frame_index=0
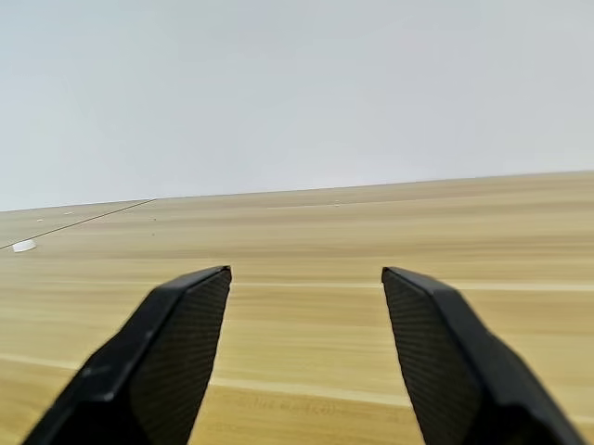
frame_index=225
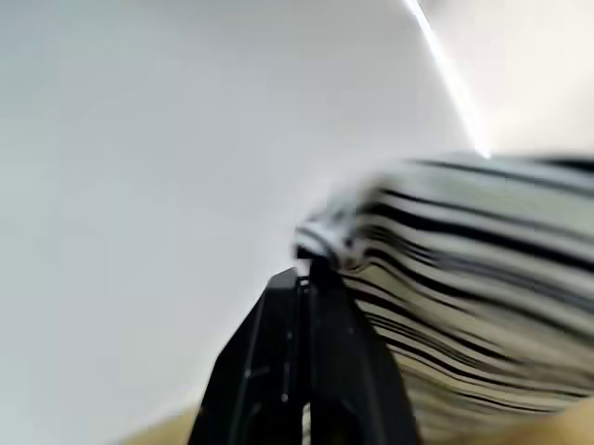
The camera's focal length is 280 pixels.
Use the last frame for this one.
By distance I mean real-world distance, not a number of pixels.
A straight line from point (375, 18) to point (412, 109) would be 30 centimetres long.
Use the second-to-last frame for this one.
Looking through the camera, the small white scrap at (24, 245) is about 45 centimetres away.
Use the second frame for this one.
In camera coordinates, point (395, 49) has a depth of 86 centimetres.
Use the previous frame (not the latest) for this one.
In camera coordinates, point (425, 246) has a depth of 30 centimetres.
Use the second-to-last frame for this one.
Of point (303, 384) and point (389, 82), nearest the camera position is point (303, 384).
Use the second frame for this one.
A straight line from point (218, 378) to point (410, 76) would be 102 centimetres long.
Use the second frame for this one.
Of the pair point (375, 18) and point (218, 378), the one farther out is point (375, 18).
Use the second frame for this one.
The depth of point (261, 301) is 7 centimetres.
